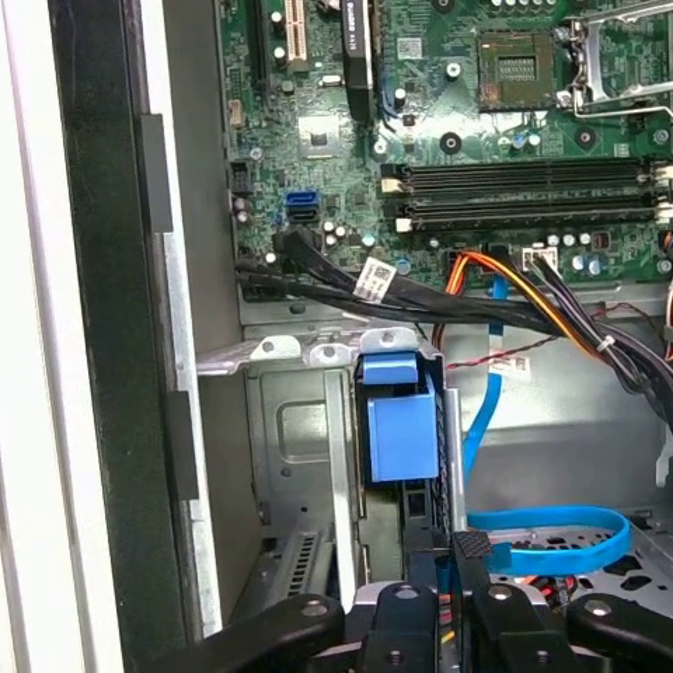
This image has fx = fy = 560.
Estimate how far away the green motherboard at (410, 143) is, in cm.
31.0
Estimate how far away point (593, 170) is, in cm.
30.5
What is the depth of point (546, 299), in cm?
26.0
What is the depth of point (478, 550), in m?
0.148
